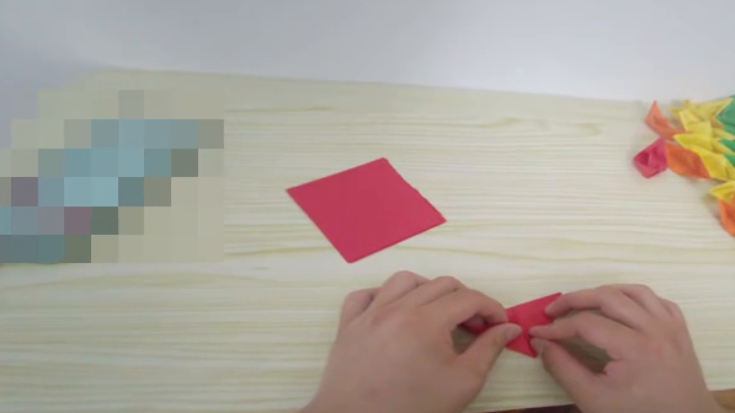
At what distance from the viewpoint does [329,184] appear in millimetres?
372

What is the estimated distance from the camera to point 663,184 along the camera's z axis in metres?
0.313

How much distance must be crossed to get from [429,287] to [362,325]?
0.048 meters

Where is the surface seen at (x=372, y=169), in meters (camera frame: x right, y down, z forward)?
(0.005, -0.043, 0.375)

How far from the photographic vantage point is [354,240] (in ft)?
1.089

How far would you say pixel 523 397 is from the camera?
0.771ft

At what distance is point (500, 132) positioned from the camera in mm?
383

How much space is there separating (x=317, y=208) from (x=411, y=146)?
0.368 feet

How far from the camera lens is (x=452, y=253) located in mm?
310

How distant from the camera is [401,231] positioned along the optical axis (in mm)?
331

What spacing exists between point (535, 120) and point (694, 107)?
19.4 cm

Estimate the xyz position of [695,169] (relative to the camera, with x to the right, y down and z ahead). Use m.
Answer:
(0.313, -0.056, 0.310)

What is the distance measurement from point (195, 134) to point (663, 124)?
436mm

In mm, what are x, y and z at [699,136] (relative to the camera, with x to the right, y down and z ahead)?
(328, -106, 322)

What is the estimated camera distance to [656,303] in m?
0.215

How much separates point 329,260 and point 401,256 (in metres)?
0.051

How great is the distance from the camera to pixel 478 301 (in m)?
0.242

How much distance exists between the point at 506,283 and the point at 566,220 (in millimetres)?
95
